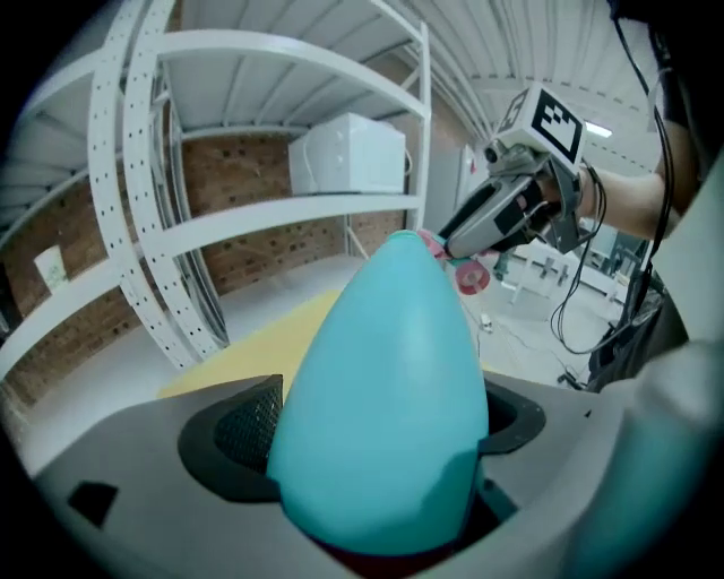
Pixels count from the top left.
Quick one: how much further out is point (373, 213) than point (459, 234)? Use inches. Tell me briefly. Just about 53.6 inches.
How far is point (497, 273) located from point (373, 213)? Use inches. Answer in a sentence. It comes to 91.7 inches.
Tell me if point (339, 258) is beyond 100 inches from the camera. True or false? false
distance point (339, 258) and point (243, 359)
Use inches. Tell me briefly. Around 37.6 inches.
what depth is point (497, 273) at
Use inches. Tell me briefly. Roughly 96.8 inches.
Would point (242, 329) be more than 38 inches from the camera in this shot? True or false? false
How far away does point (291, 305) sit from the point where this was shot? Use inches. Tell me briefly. 28.4 inches or so.
